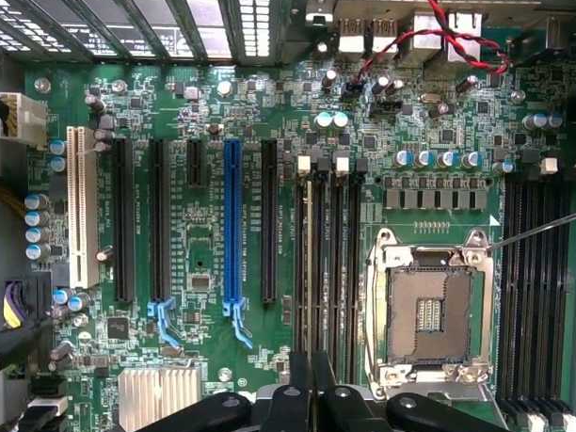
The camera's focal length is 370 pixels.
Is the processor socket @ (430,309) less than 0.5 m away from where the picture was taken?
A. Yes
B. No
A. Yes
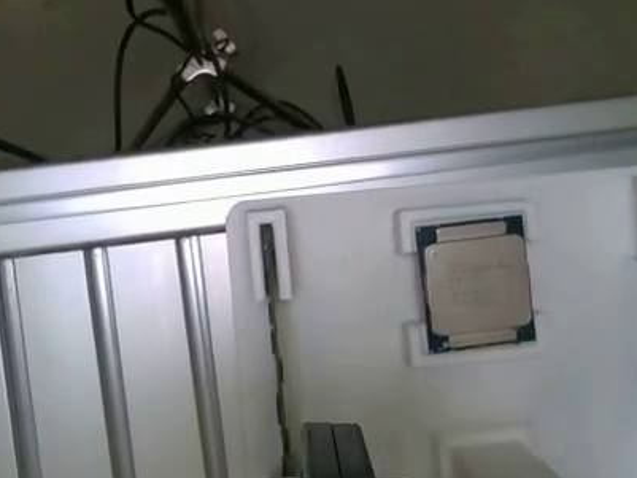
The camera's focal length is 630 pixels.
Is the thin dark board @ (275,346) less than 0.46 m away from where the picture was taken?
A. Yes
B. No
A. Yes
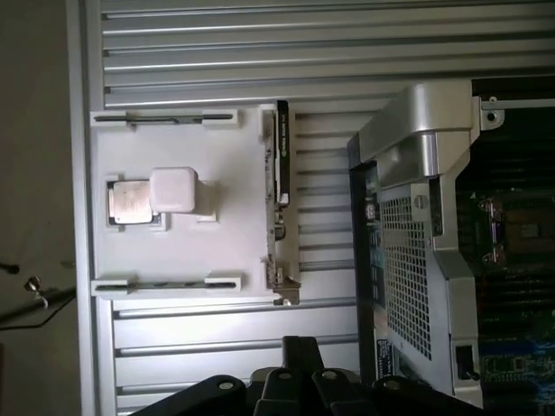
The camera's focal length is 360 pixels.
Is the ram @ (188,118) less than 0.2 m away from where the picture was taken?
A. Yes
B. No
B. No
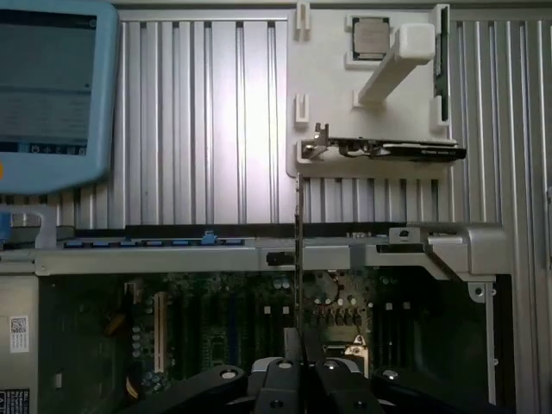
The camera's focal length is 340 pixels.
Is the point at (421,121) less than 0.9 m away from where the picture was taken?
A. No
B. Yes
B. Yes
